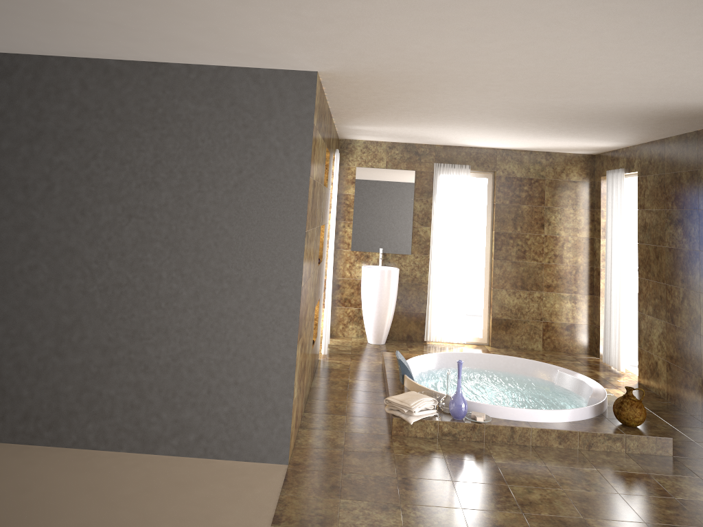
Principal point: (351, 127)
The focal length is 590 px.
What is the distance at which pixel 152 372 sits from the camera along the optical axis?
12.3ft

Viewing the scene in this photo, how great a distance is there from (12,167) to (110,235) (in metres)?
0.81

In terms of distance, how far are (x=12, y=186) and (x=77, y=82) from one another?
802 mm

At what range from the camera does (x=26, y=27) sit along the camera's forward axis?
11.2 ft

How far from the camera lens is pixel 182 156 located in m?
3.95

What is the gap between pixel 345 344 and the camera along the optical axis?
702 centimetres

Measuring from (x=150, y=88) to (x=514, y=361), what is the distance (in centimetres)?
447

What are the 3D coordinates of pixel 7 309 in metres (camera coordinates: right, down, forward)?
(-2.22, 1.18, 3.83)

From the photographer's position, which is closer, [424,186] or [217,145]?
[217,145]

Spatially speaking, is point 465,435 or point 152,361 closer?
point 152,361

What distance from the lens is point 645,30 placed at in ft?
9.03

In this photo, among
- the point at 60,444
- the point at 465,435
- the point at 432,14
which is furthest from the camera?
the point at 465,435

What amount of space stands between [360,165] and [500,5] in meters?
5.33

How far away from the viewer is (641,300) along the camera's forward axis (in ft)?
20.4

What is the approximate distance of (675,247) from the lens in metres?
5.62

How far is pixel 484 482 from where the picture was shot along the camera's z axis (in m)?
3.61

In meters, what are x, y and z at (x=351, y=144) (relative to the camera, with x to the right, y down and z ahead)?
(0.00, 0.23, 7.79)

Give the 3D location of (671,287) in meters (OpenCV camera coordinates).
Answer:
(3.04, 1.52, 5.64)

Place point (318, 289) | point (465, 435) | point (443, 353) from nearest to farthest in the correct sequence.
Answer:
point (465, 435)
point (318, 289)
point (443, 353)

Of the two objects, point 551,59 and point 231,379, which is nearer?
point 551,59

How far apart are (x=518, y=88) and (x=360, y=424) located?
275cm

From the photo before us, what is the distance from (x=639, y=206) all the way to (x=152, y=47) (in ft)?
17.4

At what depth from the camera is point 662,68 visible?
3.39 meters
